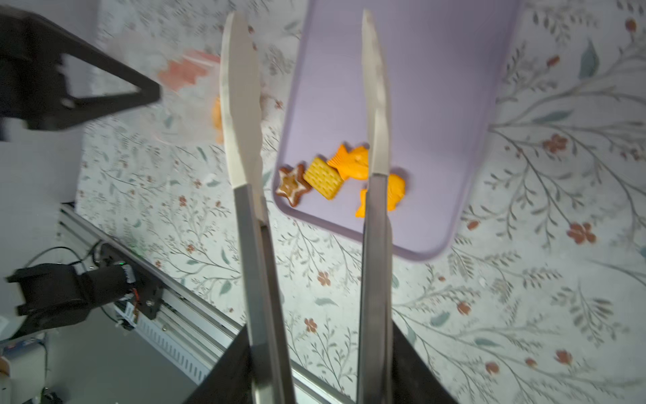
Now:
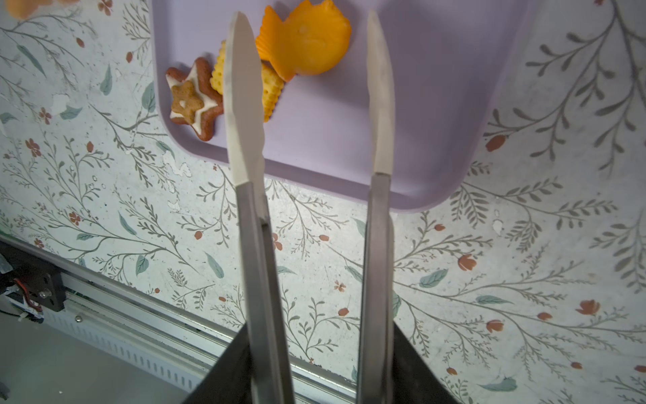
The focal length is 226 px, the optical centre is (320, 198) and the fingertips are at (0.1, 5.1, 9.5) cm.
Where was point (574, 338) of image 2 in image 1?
[559, 387]
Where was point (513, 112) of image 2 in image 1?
[481, 208]
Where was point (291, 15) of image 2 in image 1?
[352, 151]
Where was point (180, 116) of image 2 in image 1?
[283, 192]
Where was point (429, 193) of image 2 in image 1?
[431, 251]
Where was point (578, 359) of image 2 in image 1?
out of view
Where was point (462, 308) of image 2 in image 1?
[464, 348]
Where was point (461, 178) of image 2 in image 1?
[451, 242]
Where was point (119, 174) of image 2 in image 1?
[231, 222]
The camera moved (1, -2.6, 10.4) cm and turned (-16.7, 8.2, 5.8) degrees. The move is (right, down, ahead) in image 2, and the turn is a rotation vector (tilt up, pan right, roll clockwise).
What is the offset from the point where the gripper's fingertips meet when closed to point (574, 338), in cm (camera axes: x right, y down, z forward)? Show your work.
Same point in image 1: (559, 387)
Lens distortion: small
With the camera's turn undone = (559, 387) rotated by (16.7, -8.2, -5.8) degrees = (482, 265)
Parallax in x = 482 - 574 = -92 px
Pixels from centre = 482 - 320 = 162 px
Depth = (focal length · move right - pixels from centre · move ahead) / parallax = (226 · 1 - 162 · 10.4) / (-92) = (226 - 1684.8) / (-92) = -1458.8 / (-92) = 15.9 cm
Right of the camera ≈ 17.9 cm
Down from the camera ≈ 9.3 cm
Offset = (right, down, depth) - fingertips = (17.9, 9.3, 15.9) - (0.1, 5.1, 9.5) = (17.8, 4.2, 6.4) cm
Between the fingers? no
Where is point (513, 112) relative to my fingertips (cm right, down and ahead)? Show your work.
Same point in image 1: (481, 208)
Lens distortion: small
With the camera's turn undone = (481, 208) rotated by (16.7, -8.2, -5.8) degrees = (438, 129)
Parallax in x = 438 - 513 = -75 px
Pixels from centre = 438 - 320 = 118 px
Depth = (focal length · move right - pixels from centre · move ahead) / parallax = (226 · 1 - 118 · 10.4) / (-75) = (226 - 1227.2) / (-75) = -1001.2 / (-75) = 13.3 cm
Right of the camera ≈ 11.4 cm
Down from the camera ≈ -4.7 cm
Offset = (right, down, depth) - fingertips = (11.4, -4.7, 13.3) - (0.1, 5.1, 9.5) = (11.3, -9.8, 3.8) cm
Between the fingers? no
